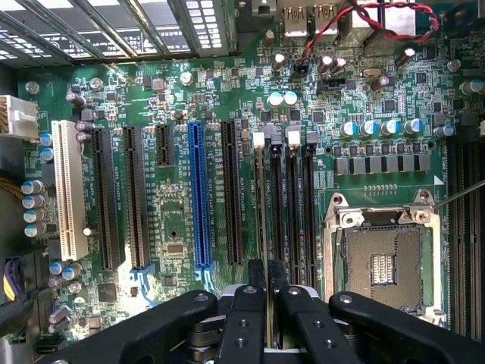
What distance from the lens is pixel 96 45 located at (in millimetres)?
173

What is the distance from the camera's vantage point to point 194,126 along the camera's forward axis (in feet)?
0.603

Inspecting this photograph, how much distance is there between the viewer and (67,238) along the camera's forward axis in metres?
0.182

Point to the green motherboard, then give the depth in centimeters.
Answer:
(175, 220), 19.7 centimeters

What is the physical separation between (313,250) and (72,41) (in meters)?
0.189

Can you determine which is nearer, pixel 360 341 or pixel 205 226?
pixel 360 341

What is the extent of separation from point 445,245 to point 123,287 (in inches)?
8.54

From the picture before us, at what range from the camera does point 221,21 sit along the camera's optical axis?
147 mm

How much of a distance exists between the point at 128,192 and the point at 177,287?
0.233 feet

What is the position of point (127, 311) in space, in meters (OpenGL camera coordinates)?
(-0.077, -0.086, -0.200)

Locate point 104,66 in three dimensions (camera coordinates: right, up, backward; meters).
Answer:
(-0.089, 0.077, -0.192)

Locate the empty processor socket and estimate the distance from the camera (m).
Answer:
(379,266), 0.194 m

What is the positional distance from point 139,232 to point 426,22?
8.78 inches

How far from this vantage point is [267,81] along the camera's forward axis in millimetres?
192

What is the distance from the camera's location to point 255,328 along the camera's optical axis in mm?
83

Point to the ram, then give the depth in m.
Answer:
[260,220], 0.193 m

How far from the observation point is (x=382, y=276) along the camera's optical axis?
19.4 centimetres

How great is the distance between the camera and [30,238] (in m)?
0.196

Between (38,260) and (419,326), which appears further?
(38,260)
